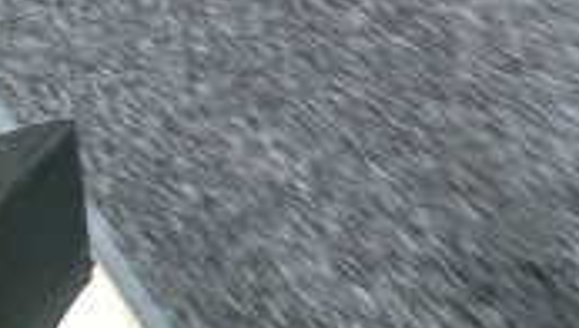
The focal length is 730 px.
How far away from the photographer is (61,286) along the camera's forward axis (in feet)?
0.281

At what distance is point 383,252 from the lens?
0.141 metres

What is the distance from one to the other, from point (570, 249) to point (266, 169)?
0.062 meters

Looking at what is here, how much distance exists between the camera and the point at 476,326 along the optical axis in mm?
134

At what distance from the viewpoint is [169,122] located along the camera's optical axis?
0.159 meters

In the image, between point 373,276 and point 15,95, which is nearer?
point 373,276

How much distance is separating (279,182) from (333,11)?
0.137ft

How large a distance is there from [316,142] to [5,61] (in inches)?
2.98

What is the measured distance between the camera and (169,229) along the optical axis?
0.150m

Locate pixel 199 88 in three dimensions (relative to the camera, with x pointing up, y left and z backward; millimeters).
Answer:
(17, 19, -161)

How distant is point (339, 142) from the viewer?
0.496ft

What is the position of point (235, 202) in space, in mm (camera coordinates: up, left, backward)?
(-7, 10, -150)

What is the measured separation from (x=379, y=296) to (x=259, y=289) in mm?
23

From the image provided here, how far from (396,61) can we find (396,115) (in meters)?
0.013

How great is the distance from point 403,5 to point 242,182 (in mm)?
53

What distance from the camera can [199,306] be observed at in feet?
0.471

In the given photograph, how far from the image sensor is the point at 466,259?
13.8 cm

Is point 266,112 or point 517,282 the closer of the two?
point 517,282

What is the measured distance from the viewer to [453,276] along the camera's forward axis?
5.42 inches

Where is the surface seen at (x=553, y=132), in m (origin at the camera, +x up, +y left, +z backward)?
(0.006, -0.054, -0.144)
